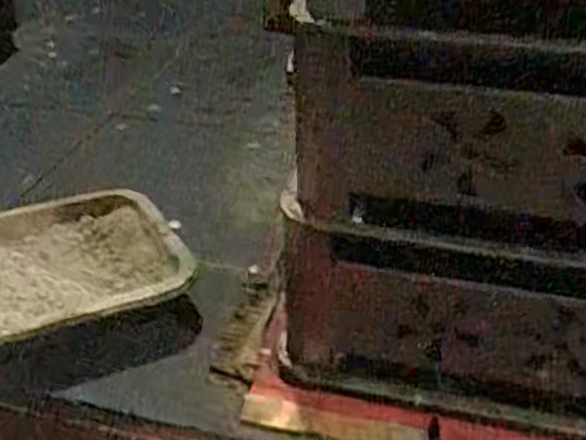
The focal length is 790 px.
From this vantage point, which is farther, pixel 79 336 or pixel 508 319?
pixel 79 336

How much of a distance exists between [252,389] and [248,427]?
0.111 ft

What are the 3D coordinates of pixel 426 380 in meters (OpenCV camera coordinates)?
(0.093, 0.112, 0.562)

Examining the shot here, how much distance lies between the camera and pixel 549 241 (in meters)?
0.49

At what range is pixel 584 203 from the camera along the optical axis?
0.48 meters

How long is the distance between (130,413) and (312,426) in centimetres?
13.4

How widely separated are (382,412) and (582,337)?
14.3 cm

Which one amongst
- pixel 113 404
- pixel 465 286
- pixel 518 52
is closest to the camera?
pixel 518 52

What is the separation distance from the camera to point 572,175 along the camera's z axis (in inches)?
18.45

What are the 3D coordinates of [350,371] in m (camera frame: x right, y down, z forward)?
(0.041, 0.109, 0.576)

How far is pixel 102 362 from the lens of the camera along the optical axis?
596 millimetres

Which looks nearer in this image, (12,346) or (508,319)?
(508,319)

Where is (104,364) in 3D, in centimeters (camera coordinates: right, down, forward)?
(-14.4, 11.1, 59.6)

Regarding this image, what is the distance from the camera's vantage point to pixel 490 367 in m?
0.55

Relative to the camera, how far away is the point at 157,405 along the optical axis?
57.7 cm

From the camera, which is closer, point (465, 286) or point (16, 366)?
point (465, 286)

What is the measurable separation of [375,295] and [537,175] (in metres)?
0.14

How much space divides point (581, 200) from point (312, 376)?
0.747 feet

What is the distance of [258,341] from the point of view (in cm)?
61.5

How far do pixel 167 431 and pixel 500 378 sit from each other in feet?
0.78

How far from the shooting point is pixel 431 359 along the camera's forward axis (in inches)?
21.81

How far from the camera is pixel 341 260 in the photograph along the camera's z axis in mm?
543

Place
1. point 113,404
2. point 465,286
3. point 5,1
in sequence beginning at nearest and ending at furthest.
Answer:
point 465,286 → point 113,404 → point 5,1
